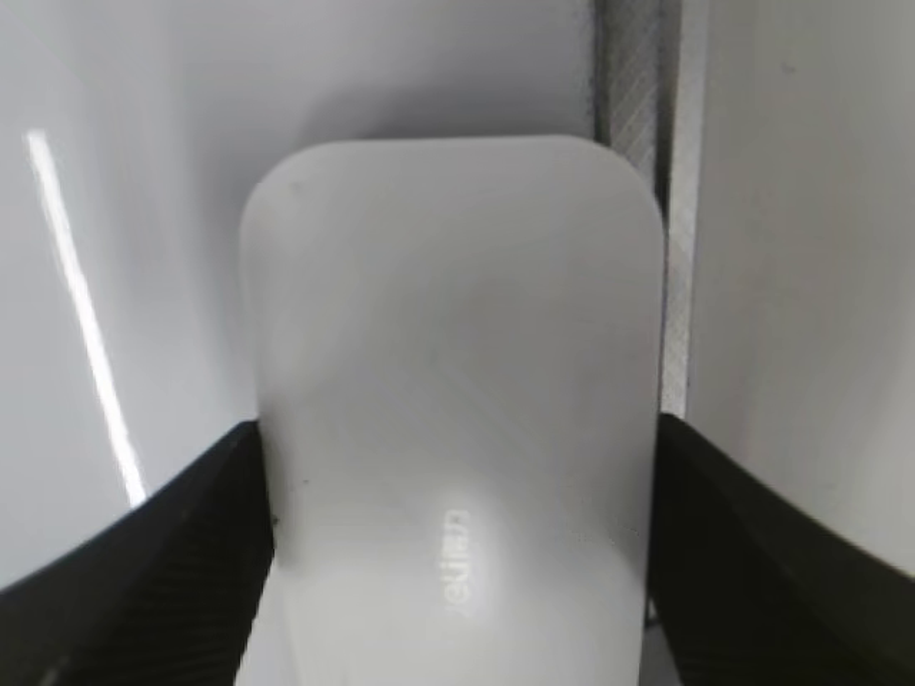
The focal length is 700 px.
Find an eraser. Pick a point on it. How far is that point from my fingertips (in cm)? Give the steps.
Where the fingertips would meet: pixel (454, 463), depth: about 12.1 cm
Eraser: pixel (453, 415), depth: about 10.4 cm
Forward = object depth - fingertip depth = 10.4 - 12.1 = -1.7 cm
Right of the fingertips: about 0.0 cm
Down from the fingertips: about -1.1 cm
Total distance = sqrt(forward^2 + right^2 + down^2) = sqrt((-1.7)^2 + 0.0^2 + (-1.1)^2) = 2.0 cm
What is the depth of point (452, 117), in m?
0.126
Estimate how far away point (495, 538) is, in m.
0.109
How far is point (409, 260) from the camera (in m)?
0.098
